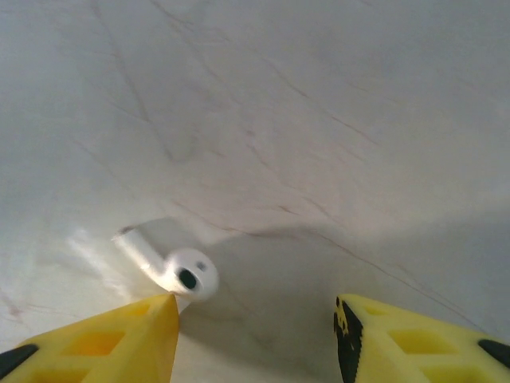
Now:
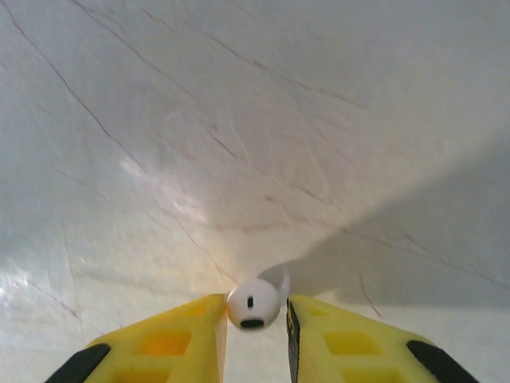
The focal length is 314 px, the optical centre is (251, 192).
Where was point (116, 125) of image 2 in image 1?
[157, 111]
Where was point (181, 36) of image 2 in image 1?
[243, 55]
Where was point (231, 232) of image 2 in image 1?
[239, 236]
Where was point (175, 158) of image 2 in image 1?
[205, 153]
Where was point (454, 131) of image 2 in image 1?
[443, 179]
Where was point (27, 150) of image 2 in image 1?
[50, 113]
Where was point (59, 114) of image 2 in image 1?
[102, 88]
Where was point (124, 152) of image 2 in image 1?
[155, 137]
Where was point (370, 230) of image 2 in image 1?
[370, 254]
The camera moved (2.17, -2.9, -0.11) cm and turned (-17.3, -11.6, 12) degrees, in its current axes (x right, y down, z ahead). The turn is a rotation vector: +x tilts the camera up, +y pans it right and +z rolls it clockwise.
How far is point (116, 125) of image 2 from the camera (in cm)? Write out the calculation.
Same point in image 1: (157, 111)
Lens distortion: small
Without the rotation = (157, 111) rotated by (17.3, 11.6, -12) degrees = (190, 23)
Disparity in y = 23 - 125 = -102 px
Pixels from centre = 23 - 192 = -169 px
Depth = (focal length * move down - pixels from centre * move ahead) / disparity = (314 * (-2.9) - (-169) * (-0.11)) / (-102) = (-910.6 - 18.59) / (-102) = -929.19 / (-102) = 9.1 cm
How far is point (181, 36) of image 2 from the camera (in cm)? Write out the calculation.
Same point in image 1: (243, 55)
Lens distortion: small
Without the rotation = (243, 55) rotated by (17.3, 11.6, -12) degrees = (266, -82)
Disparity in y = -82 - 36 = -118 px
Pixels from centre = -82 - 192 = -274 px
Depth = (focal length * move down - pixels from centre * move ahead) / disparity = (314 * (-2.9) - (-274) * (-0.11)) / (-118) = (-910.6 - 30.14) / (-118) = -940.74 / (-118) = 8.0 cm
